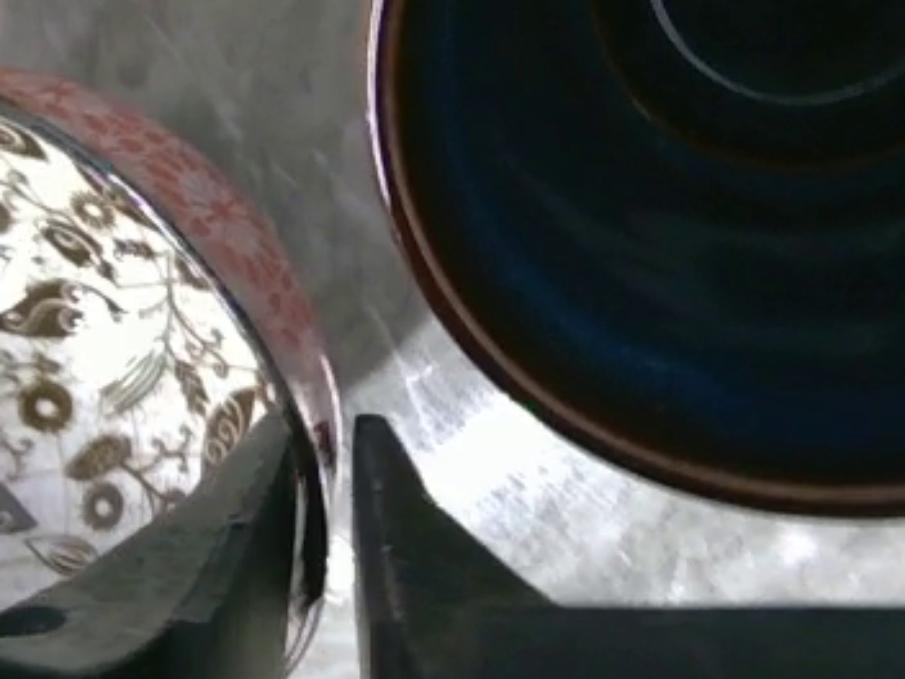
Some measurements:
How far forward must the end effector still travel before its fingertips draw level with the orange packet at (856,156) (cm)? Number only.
No orange packet in view.
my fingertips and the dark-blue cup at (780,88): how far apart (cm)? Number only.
7.8
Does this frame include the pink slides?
No.
